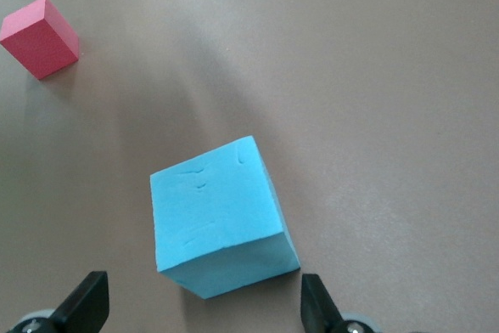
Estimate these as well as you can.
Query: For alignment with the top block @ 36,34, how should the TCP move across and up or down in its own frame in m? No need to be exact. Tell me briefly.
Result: Go 0.21 m left and 0.18 m up.
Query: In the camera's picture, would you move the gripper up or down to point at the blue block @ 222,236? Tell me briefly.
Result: Move the hand up.
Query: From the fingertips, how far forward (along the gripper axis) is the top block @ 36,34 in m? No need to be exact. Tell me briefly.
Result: The top block @ 36,34: 0.24 m.
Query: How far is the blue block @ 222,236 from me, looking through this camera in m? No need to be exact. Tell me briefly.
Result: Estimated at 0.16 m.
